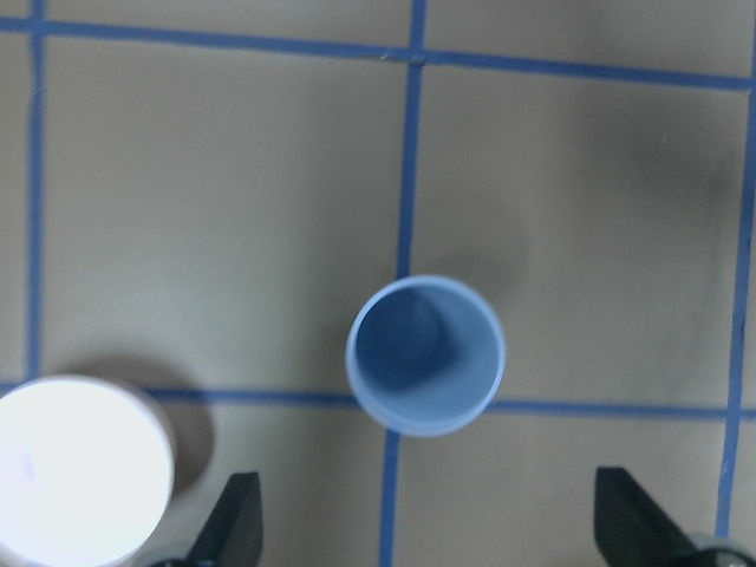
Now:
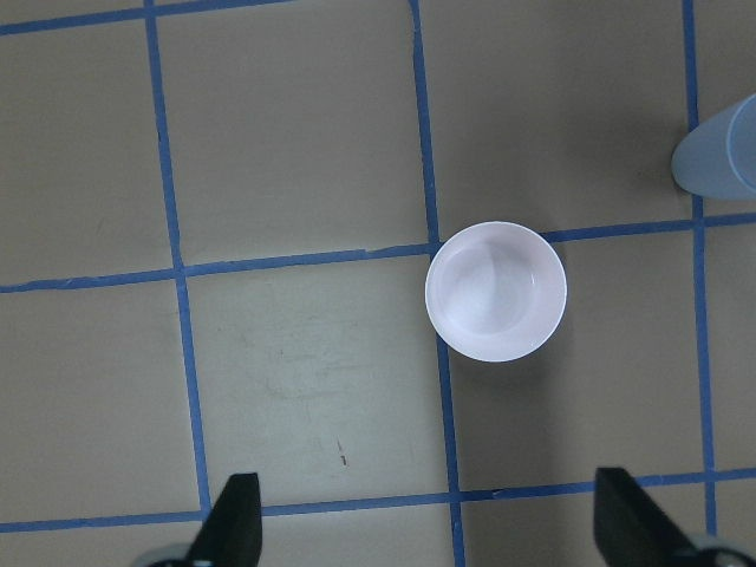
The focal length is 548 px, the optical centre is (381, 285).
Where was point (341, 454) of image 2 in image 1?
out of view
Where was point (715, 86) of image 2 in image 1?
[437, 231]
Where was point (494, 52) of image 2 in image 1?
[149, 138]
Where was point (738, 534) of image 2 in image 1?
out of view
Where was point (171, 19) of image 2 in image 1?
out of view
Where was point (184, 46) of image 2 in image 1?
out of view
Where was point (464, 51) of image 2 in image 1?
[108, 129]
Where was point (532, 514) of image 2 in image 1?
out of view
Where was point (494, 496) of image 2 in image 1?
out of view
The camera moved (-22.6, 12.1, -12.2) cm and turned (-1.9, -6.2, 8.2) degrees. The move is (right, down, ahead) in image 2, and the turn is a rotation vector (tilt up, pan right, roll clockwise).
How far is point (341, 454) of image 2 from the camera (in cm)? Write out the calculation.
In image 1: out of view, so can't triangulate
Estimated depth ≈ 52.3 cm
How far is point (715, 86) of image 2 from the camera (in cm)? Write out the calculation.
In image 1: (437, 231)
Lens distortion: small
With the camera's turn undone = (437, 231) rotated by (1.9, 6.2, -8.2) degrees = (488, 200)
Parallax in x = 488 − 715 = -227 px
Pixels from centre = 488 − 381 = 107 px
Depth = (focal length × move right − pixels from centre × move ahead) / parallax = (548 × (-22.6) − 107 × (-12.2)) / (-227) = (-12384.8 − (-1305.4)) / (-227) = -11079.4 / (-227) = 48.8 cm
